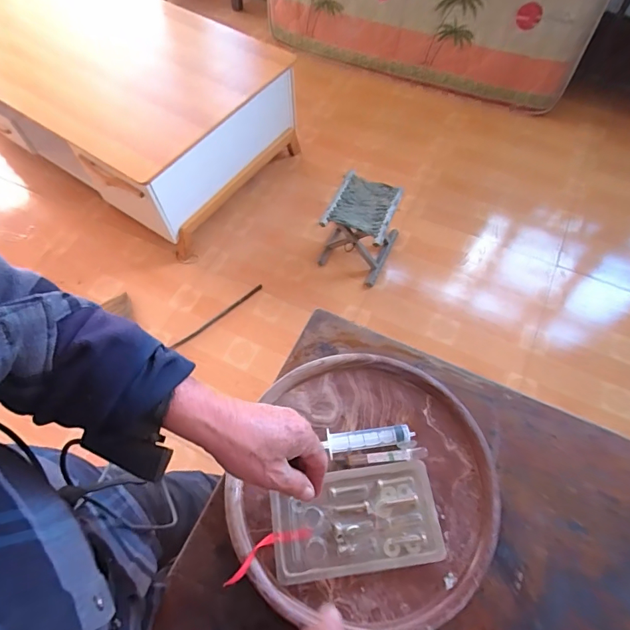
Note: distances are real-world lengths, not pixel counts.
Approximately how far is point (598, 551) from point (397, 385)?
274mm

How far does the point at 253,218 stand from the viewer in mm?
1703

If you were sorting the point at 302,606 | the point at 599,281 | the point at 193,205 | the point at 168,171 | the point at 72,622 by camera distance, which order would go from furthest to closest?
the point at 599,281 → the point at 193,205 → the point at 168,171 → the point at 302,606 → the point at 72,622

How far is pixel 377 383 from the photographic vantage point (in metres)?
0.548

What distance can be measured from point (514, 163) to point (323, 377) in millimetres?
1630

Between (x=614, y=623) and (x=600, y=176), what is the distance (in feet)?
6.911

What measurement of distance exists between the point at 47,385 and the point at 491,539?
0.449 meters

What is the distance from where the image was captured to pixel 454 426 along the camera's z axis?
1.706 feet

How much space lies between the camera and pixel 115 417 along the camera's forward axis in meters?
0.332

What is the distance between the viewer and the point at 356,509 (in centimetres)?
47.3

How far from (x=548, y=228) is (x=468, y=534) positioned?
7.937 ft

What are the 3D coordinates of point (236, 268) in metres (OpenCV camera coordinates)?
(-0.307, -0.183, 1.671)

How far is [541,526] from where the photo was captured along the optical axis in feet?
1.587

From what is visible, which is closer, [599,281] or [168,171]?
[168,171]

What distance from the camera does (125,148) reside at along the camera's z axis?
1.397 m

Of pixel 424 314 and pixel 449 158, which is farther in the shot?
pixel 449 158

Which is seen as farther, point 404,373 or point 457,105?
point 457,105

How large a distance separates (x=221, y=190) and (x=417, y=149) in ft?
2.892

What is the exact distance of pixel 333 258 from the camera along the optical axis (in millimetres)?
1614

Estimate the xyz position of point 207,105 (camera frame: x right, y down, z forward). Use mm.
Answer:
(-352, -684, 1399)

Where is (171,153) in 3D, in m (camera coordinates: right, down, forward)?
(-0.445, -0.499, 1.326)

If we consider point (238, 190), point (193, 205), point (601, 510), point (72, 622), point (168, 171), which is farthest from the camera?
point (238, 190)

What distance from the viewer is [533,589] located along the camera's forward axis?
45.1 centimetres
